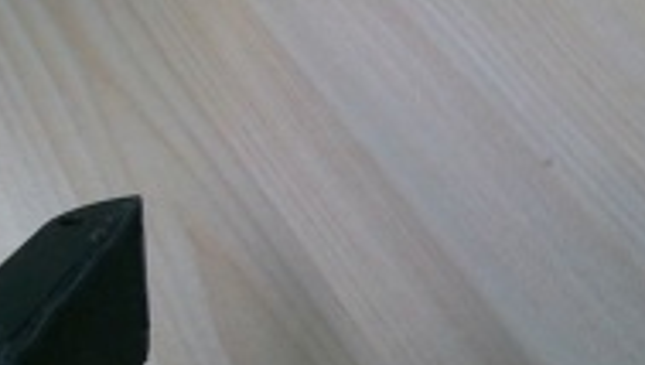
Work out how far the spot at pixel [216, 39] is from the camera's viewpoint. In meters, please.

0.172 meters

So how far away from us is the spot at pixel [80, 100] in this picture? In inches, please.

6.6 inches

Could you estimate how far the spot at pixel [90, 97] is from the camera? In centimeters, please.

16.8 centimeters

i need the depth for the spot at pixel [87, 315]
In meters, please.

0.077 meters

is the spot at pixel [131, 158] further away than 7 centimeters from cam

Yes

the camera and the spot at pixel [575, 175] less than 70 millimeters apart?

No

